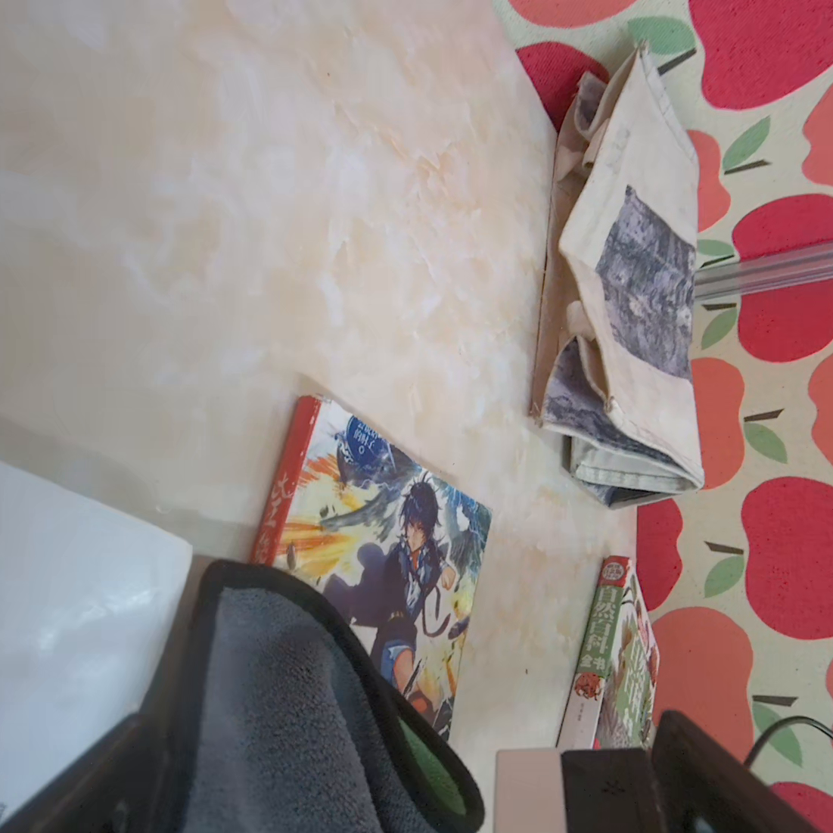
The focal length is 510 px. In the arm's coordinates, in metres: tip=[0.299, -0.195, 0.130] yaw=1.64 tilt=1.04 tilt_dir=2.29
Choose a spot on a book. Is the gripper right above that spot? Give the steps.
Book: at (368, 527)
Where the gripper would land: (163, 648)
Offset right in the image ≈ 0.107 m
Offset up in the image ≈ 0.027 m
Image right, in the arm's axes = (cos(yaw), sin(yaw)) = (cos(1.64), sin(1.64)) = (-0.069, 0.998)
Image up, in the arm's axes = (-sin(yaw), cos(yaw)) = (-0.998, -0.069)
Move = offset right × image right + offset up × image up = 0.107 × (-0.069, 0.998) + 0.027 × (-0.998, -0.069) = (-0.034, 0.105) m
New position = tip + move = (0.299, -0.195) + (-0.034, 0.105) = (0.265, -0.090) m
Length of the move = √((-0.034)² + 0.105²) = 0.110 m
Lined up (within 0.02 m)? 0.110 ≥ 0.02, so no
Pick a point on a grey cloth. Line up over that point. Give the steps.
Grey cloth: at (333, 802)
Where the gripper would land: (163, 648)
Offset right in the image ≈ 0.040 m
Offset up in the image ≈ -0.048 m
Image right, in the arm's axes = (cos(yaw), sin(yaw)) = (cos(1.64), sin(1.64)) = (-0.069, 0.998)
Image up, in the arm's axes = (-sin(yaw), cos(yaw)) = (-0.998, -0.069)
Move = offset right × image right + offset up × image up = 0.040 × (-0.069, 0.998) + (-0.048) × (-0.998, -0.069) = (0.045, 0.043) m
New position = tip + move = (0.299, -0.195) + (0.045, 0.043) = (0.344, -0.152) m
Length of the move = √(0.045² + 0.043²) = 0.062 m
Already lined up (within 0.02 m)? 0.062 ≥ 0.02, so no
